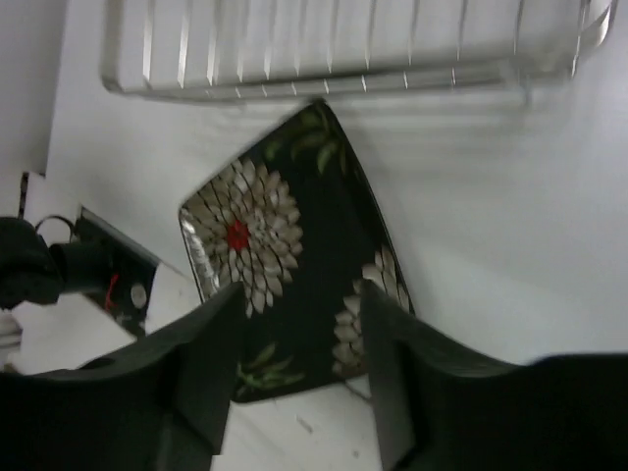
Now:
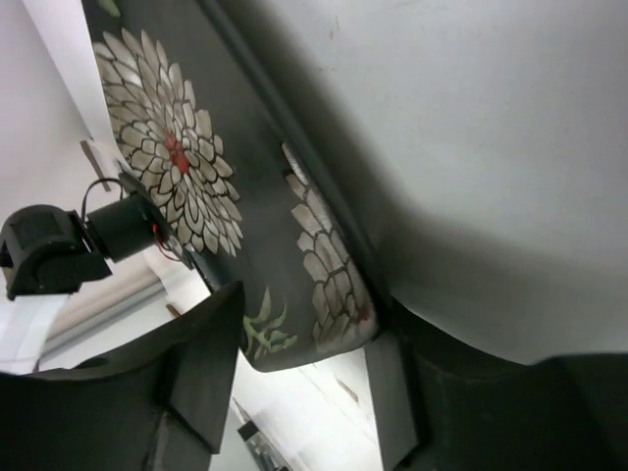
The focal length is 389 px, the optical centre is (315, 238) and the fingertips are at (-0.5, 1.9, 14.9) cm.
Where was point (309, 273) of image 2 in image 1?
[337, 337]
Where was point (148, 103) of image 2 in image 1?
[238, 201]
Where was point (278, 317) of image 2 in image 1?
[277, 363]
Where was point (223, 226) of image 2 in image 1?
[251, 293]
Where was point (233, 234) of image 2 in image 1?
[260, 300]
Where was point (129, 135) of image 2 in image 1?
[198, 209]
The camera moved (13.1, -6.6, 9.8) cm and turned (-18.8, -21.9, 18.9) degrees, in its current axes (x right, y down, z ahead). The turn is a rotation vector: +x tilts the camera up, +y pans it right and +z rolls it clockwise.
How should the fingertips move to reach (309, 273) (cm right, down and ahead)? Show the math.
In image 1: (337, 337)
Lens distortion: small
Without the rotation = (337, 337) rotated by (18.8, 21.9, -18.9) degrees = (506, 172)
Shift in x = 506 - 309 = 197 px
Pixels from centre = 506 - 315 = 191 px
Depth = (focal length * move right - pixels from centre * move ahead) / shift = (389 * 13.1 - 191 * 9.8) / 197 = (5095.9 - 1871.8) / 197 = 3224.1 / 197 = 16.4 cm
Right of the camera = (x - centre x) * depth / focal length = (309 - 315) * 16.4 / 389 = -0.3 cm
Down from the camera = (y - centre y) * depth / focal length = (273 - 238) * 16.4 / 389 = 1.5 cm
Offset = (right, down, depth) - fingertips = (-0.3, 1.5, 16.4) - (-0.5, 1.9, 14.9) = (0.2, -0.4, 1.5) cm
Between the fingers? maybe
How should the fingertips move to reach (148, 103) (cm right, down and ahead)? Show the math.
In image 1: (238, 201)
Lens distortion: small
Without the rotation = (238, 201) rotated by (18.8, 21.9, -18.9) degrees = (356, 69)
Shift in x = 356 - 148 = 208 px
Pixels from centre = 356 - 315 = 41 px
Depth = (focal length * move right - pixels from centre * move ahead) / shift = (389 * 13.1 - 41 * 9.8) / 208 = (5095.9 - 401.8) / 208 = 4694.1 / 208 = 22.6 cm
Right of the camera = (x - centre x) * depth / focal length = (148 - 315) * 22.6 / 389 = -9.7 cm
Down from the camera = (y - centre y) * depth / focal length = (103 - 238) * 22.6 / 389 = -7.8 cm
Offset = (right, down, depth) - fingertips = (-9.7, -7.8, 22.6) - (-0.5, 1.9, 14.9) = (-9.2, -9.7, 7.7) cm
Between the fingers? no
